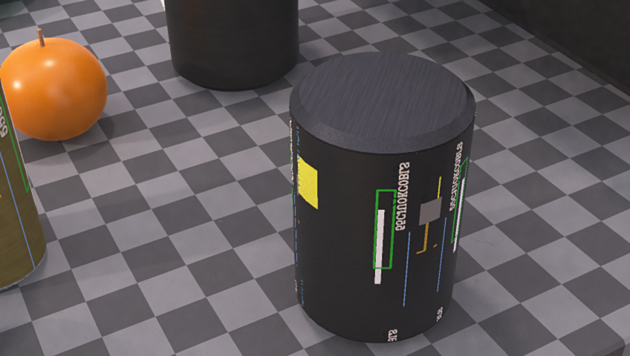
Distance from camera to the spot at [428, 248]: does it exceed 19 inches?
no
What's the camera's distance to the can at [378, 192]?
12.0 inches
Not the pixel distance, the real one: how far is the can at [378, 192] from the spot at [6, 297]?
7.7 inches
